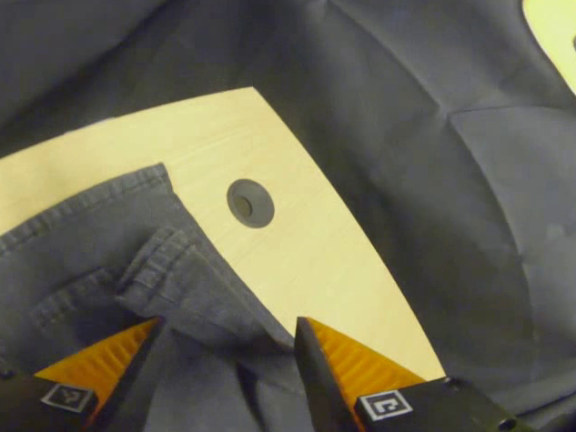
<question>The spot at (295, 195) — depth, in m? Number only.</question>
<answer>0.392</answer>
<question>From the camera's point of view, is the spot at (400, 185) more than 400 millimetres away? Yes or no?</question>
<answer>yes</answer>
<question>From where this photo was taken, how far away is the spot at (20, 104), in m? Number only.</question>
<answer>0.507</answer>
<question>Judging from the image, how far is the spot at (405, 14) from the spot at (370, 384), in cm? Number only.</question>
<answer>65.8</answer>
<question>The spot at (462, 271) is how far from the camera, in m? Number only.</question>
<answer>0.544</answer>
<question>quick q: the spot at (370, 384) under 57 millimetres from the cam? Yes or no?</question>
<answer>no</answer>
